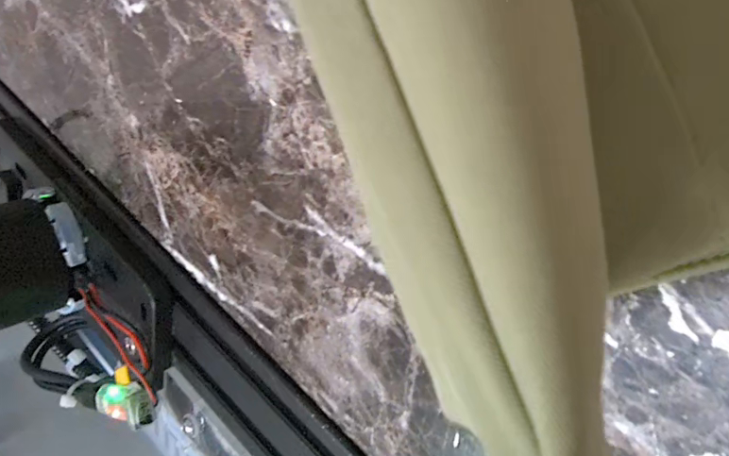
**What is the distance between the camera and the spot at (357,293)? (in cm) Format: JSON**
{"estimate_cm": 26.0}

**Please tell me the depth of the spot at (139,115) as seen from the camera. (in cm) Format: JSON**
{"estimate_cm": 35.9}

**Compare the depth of the spot at (549,336) and the spot at (46,265). Which is farther? Format: JSON**
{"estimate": "spot at (46,265)"}

**Tell me the distance from the viewpoint to the spot at (65,225). (in cm) Format: JSON**
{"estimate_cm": 41.9}

**The spot at (205,186) is how far from the camera? (in cm) Format: JSON**
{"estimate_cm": 32.7}

